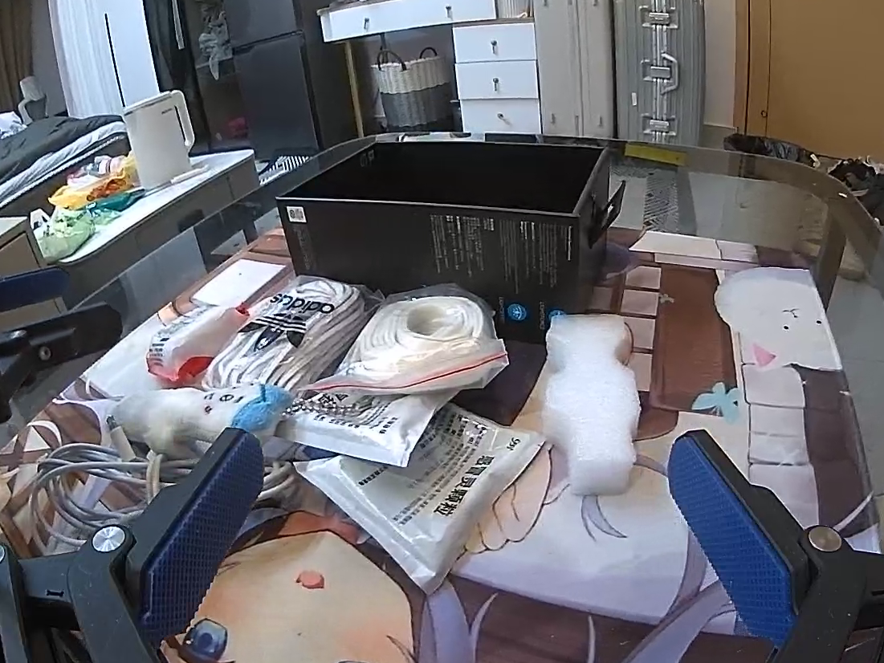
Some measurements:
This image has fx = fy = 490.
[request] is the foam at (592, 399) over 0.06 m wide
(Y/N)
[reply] N.
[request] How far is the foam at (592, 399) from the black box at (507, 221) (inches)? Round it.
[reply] 4 in.
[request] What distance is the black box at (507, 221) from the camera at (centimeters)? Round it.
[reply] 23 cm.
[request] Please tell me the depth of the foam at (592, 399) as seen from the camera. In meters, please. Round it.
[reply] 0.19 m.
